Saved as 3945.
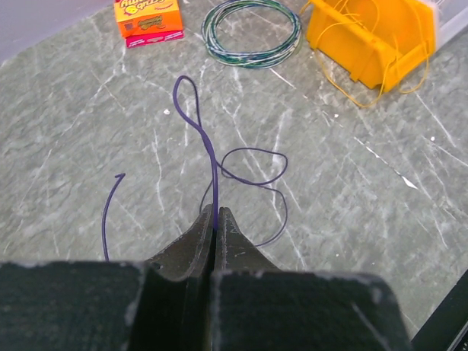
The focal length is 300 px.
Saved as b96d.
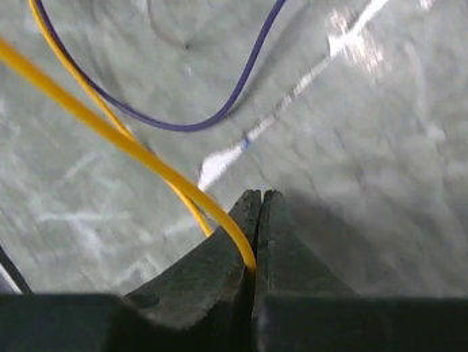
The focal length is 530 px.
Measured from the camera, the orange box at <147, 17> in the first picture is 491mm away.
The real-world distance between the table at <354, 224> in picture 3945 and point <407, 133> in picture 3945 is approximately 173mm.
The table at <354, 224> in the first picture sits 385mm from the camera.
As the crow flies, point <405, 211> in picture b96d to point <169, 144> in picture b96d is 77mm.
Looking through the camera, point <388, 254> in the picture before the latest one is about 369mm away.
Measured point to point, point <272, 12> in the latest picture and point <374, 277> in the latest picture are 78mm apart.
